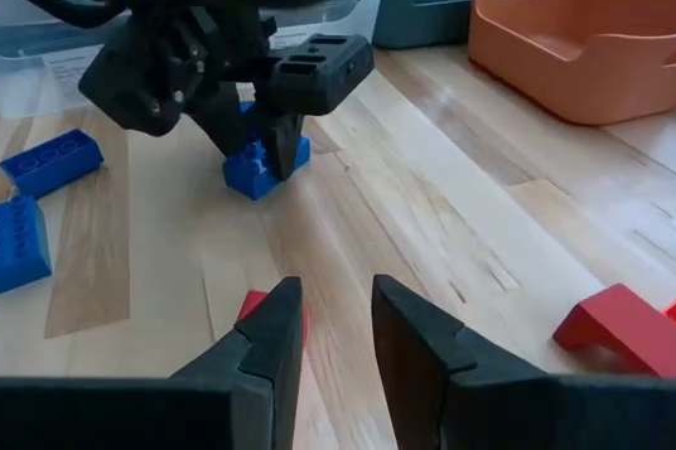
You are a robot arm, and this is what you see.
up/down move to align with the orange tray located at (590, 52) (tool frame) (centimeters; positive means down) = -7
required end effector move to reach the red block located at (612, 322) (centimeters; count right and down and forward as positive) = (13, 5, 6)
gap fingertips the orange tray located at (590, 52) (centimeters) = 33
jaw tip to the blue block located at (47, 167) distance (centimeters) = 28
